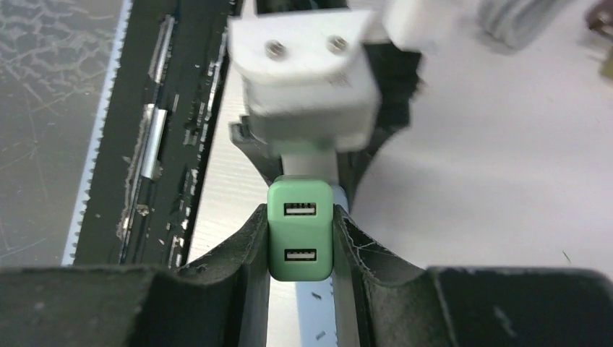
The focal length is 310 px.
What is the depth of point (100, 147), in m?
0.32
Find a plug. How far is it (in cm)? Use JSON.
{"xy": [301, 199], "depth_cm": 12.0}
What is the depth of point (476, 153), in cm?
25.5
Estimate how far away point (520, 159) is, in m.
0.25
